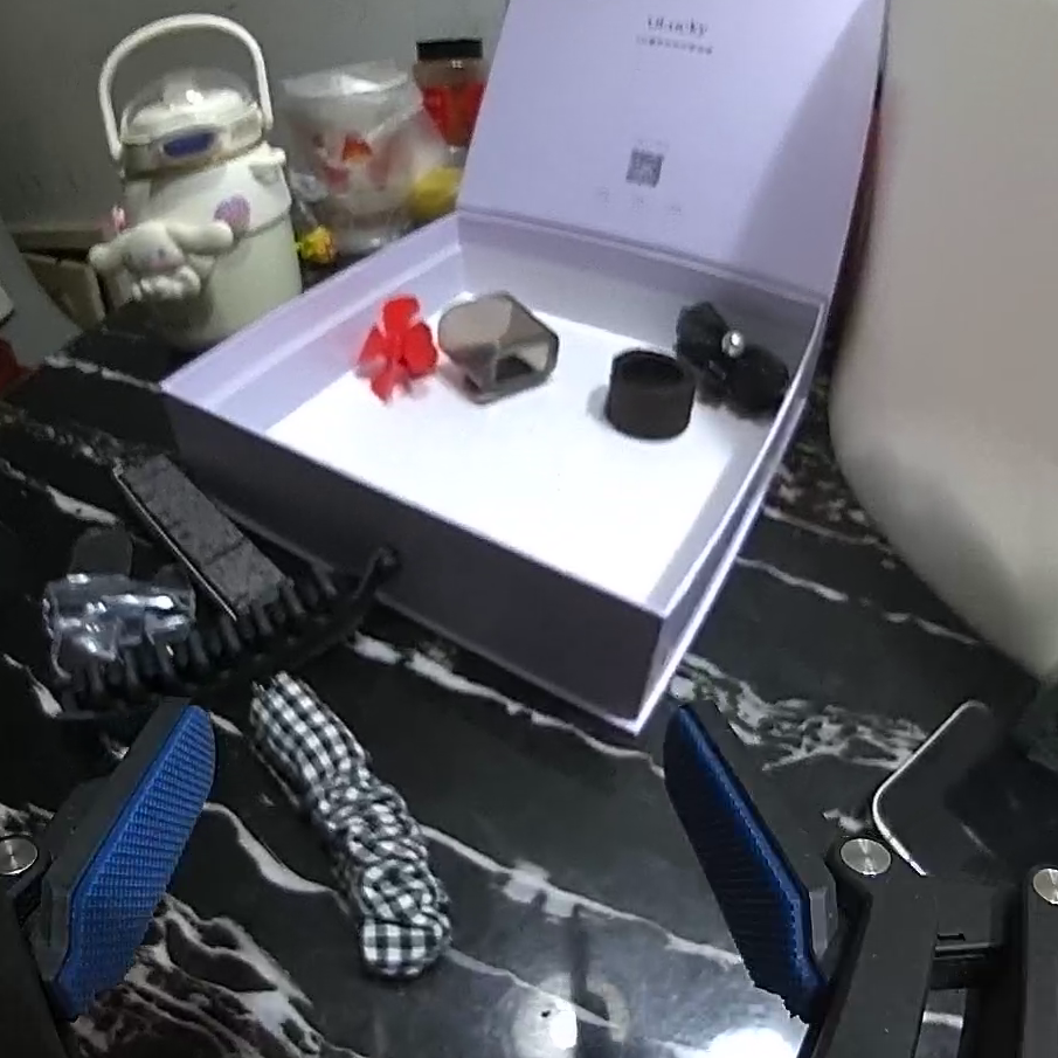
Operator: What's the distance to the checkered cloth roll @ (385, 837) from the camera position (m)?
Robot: Roughly 0.169 m from the viewpoint.
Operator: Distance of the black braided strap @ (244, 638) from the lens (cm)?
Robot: It's roughly 22.6 cm from the lens.
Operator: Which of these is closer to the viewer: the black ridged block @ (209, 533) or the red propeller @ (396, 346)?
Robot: The black ridged block is closest.
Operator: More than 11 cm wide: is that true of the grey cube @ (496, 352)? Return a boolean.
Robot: false
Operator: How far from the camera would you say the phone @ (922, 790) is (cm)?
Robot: Looks like 18.1 cm.
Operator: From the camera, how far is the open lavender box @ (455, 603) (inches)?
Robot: It's roughly 9.5 in from the lens.
